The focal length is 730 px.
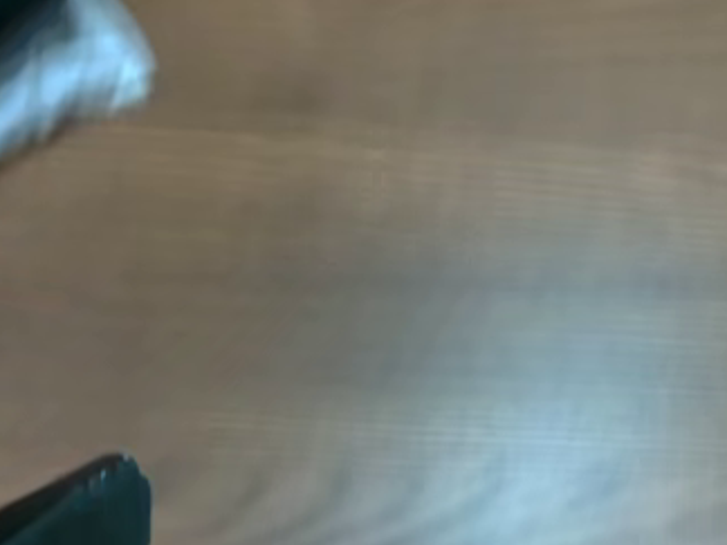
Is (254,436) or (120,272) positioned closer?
(254,436)

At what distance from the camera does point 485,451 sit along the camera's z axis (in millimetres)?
298

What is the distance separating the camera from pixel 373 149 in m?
0.36

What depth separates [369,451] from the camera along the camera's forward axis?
0.989 ft

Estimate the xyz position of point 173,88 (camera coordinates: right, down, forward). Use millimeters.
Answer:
(-91, -91, 378)

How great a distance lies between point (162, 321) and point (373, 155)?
0.396ft

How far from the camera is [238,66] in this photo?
15.03 inches

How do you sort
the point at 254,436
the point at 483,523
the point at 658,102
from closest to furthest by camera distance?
1. the point at 483,523
2. the point at 254,436
3. the point at 658,102

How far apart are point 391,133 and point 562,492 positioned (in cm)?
18.6

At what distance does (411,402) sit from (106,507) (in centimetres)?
22.1

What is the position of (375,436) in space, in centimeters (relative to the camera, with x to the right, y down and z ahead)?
(0.6, 6.6, 30.4)

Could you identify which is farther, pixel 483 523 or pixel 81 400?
pixel 81 400

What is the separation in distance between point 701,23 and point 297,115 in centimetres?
23.1

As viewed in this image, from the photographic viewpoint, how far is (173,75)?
0.38 m

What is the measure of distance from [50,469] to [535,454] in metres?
0.19

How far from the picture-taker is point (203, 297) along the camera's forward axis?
0.33 meters

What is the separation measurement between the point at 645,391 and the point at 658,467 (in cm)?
3.2

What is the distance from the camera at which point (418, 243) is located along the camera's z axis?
337 millimetres

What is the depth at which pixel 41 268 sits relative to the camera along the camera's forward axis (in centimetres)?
34.2

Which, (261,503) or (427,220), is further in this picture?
(427,220)

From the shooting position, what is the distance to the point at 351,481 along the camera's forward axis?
297 mm

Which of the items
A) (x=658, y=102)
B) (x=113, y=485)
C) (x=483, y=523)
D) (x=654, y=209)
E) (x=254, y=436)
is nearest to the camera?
(x=113, y=485)

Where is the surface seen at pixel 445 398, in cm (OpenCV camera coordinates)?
(3.5, 5.3, 30.8)
